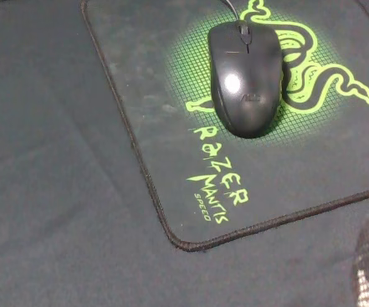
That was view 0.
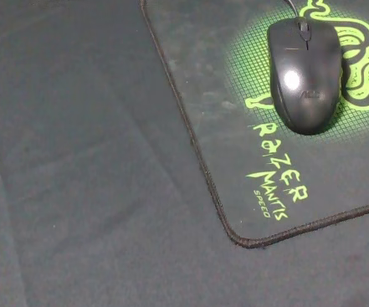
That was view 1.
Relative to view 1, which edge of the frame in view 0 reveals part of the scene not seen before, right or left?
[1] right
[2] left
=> 1
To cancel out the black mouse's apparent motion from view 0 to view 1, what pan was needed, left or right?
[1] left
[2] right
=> 2
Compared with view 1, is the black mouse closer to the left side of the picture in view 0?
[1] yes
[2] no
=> 1
